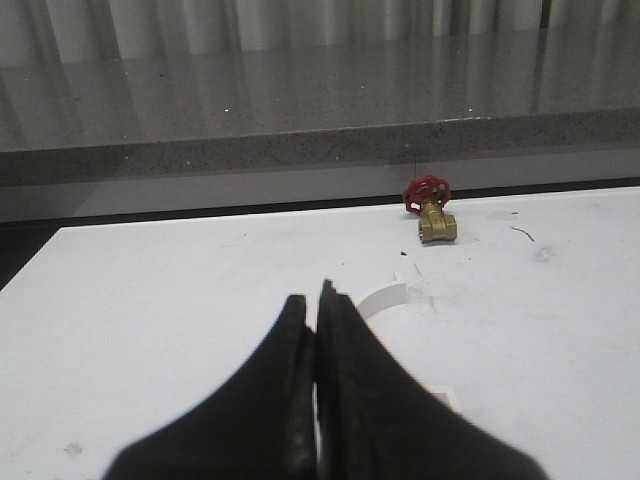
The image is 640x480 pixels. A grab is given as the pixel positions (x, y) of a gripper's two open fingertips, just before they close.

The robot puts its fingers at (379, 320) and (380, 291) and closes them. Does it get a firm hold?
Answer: Yes

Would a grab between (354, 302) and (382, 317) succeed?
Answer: Yes

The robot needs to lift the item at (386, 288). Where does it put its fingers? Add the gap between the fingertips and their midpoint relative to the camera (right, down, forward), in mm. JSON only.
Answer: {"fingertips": [[350, 291], [414, 316]], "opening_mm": 61, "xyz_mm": [49, 70, 401]}

